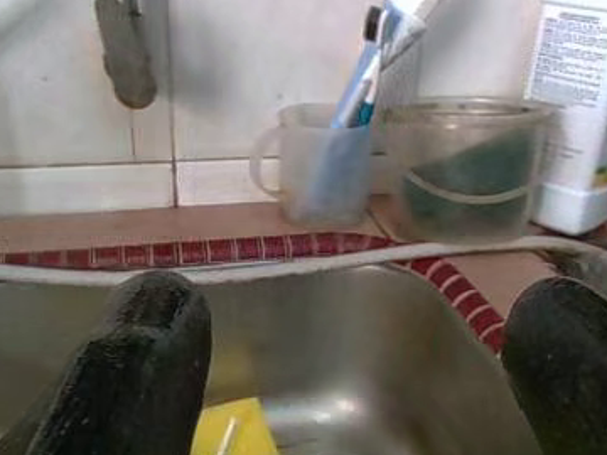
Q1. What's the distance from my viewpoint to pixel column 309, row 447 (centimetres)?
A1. 50.3 centimetres.

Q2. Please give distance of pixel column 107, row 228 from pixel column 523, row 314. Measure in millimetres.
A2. Roughly 432 millimetres in a straight line.

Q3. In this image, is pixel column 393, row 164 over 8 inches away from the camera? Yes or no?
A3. Yes.

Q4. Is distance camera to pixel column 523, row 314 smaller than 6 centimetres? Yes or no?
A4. No.

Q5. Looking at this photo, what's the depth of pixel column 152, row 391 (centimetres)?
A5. Its depth is about 7.2 centimetres.

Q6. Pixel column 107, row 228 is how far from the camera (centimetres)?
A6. Approximately 49.8 centimetres.

